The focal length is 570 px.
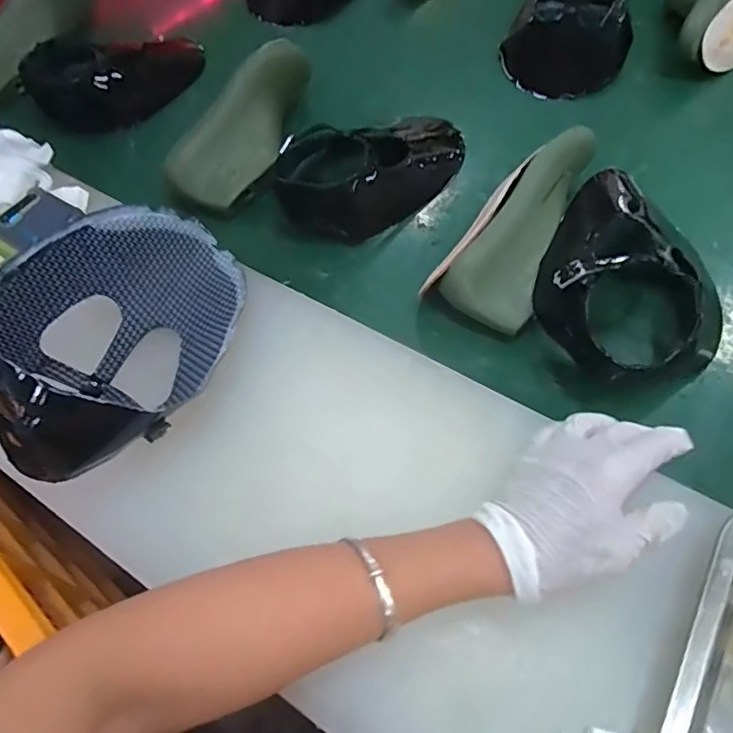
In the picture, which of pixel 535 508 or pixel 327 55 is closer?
pixel 535 508

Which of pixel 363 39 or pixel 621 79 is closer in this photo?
pixel 621 79

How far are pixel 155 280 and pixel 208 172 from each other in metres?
0.164

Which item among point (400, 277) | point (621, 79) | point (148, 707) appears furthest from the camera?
point (621, 79)

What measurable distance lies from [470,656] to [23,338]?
1.201 feet

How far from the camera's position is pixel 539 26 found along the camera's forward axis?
70.5 centimetres

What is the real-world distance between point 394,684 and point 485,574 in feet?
0.287

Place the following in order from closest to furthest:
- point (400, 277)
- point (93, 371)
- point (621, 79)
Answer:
point (93, 371)
point (400, 277)
point (621, 79)

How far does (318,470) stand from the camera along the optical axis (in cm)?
45.5

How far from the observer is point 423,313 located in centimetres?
52.7

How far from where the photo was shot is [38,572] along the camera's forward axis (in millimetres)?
493

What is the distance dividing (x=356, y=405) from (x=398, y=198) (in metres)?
0.239

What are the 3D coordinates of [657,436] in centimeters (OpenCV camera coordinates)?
(17.4, 4.2, 33.8)

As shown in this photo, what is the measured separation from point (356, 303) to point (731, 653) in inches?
14.98

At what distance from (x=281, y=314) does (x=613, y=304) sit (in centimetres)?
30.2

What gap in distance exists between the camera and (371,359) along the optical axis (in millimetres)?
448

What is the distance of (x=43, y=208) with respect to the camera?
1.791 feet

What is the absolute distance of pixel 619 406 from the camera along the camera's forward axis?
18.50 inches

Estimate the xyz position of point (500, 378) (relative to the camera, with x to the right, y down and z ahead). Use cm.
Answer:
(11.7, 1.1, 49.3)

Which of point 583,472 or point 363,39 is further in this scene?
point 363,39

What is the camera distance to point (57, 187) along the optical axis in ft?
1.922

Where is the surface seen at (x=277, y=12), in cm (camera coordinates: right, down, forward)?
(-13.1, -52.2, 83.4)

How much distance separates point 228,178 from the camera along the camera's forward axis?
0.591 meters
